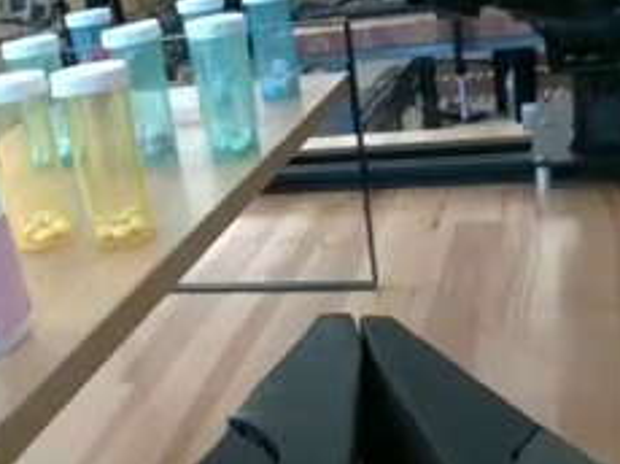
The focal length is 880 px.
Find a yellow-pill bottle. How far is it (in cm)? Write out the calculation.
Location: (90, 87)
Edge pixels: (85, 67), (121, 244)
Span in the image = sqrt((121 - 85)**2 + (244 - 67)**2) = 181 px
Physical span ~ 6.2 cm
Depth = focal length * physical span / span in the image = 880 * 6.2 / 181 = 30.1 cm
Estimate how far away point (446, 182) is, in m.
0.758
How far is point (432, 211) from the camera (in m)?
0.700
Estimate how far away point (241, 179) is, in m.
0.361
